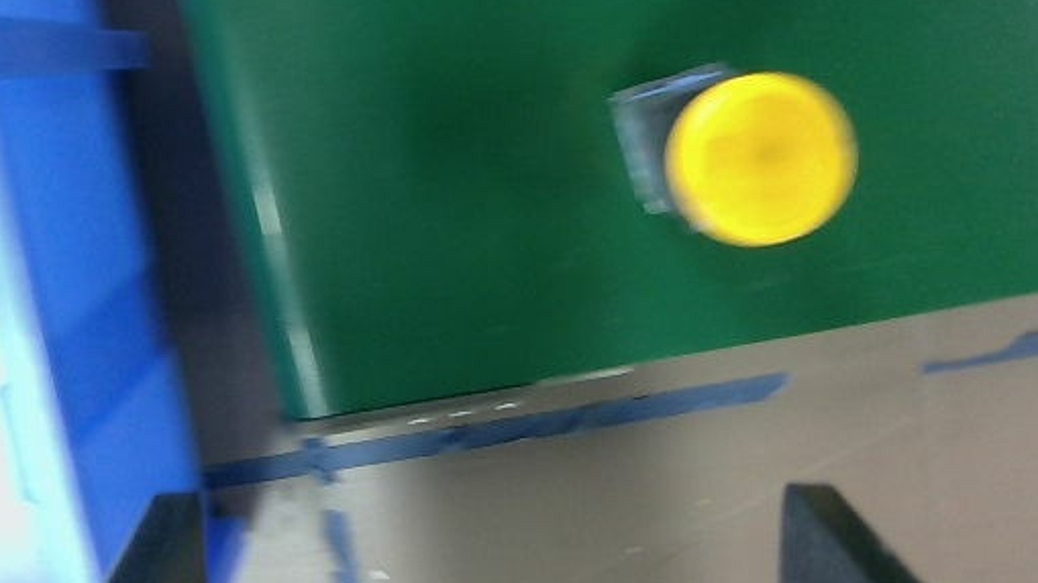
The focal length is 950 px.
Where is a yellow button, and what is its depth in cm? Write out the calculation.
Location: (761, 160)
Endpoints: (760, 74), (760, 245)
Size in the image = 245 − 74 = 171 px
Actual size ≈ 4.4 cm
Distance = focal length × actual size ÷ size in the image = 950 × 4.4 ÷ 171 = 24.4 cm
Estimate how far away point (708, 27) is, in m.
0.280
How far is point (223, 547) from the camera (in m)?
0.360
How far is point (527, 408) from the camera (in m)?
0.368
